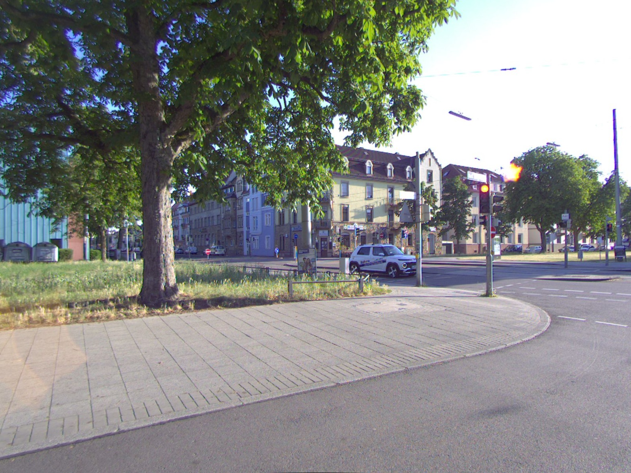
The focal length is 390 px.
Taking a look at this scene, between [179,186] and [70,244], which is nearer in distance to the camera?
[179,186]

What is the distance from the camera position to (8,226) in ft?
124

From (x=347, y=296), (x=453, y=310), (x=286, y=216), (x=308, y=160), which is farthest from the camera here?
(x=286, y=216)

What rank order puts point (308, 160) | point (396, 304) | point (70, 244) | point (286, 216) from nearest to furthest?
1. point (396, 304)
2. point (308, 160)
3. point (70, 244)
4. point (286, 216)

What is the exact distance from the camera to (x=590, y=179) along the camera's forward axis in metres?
62.0

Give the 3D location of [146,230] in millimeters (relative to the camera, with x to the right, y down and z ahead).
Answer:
(-3369, -106, 7816)

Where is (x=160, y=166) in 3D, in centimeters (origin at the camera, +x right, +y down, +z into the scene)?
(-310, -135, 784)

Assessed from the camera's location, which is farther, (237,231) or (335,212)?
(237,231)

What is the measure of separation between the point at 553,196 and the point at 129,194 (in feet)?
194

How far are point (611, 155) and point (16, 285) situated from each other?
3781cm

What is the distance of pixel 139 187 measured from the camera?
7808 mm

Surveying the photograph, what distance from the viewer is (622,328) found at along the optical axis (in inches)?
255

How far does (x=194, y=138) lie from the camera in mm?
8288

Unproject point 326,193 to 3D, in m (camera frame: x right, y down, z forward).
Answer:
(1.54, -5.92, 55.91)

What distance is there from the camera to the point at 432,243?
218 ft

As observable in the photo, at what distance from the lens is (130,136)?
889 cm

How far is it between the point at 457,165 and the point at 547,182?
61.6 feet

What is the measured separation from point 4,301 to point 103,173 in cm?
579

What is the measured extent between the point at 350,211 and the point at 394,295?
159 feet

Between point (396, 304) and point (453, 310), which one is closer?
point (453, 310)

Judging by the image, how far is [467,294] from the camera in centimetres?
1024

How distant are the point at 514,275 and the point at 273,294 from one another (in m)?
11.7

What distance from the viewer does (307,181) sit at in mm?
11042
